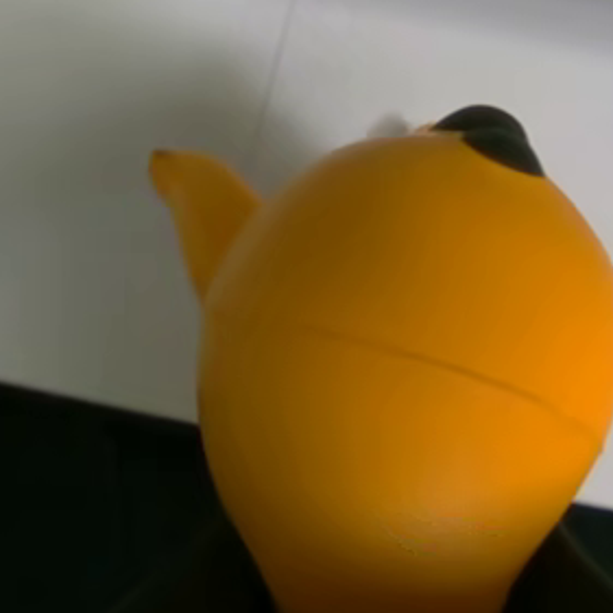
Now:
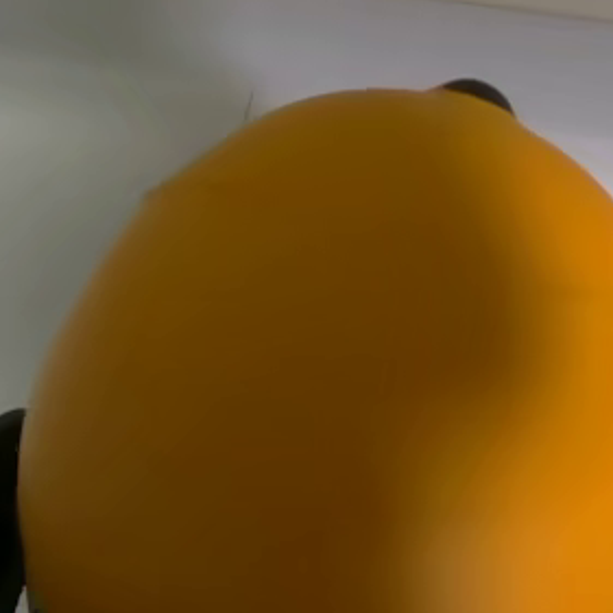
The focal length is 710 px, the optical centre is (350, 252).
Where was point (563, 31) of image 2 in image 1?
out of view
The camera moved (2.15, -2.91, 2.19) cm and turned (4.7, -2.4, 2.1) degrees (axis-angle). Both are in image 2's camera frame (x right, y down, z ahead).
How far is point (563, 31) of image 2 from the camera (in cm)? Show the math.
In image 1: out of view, so can't triangulate
Depth: about 22.1 cm
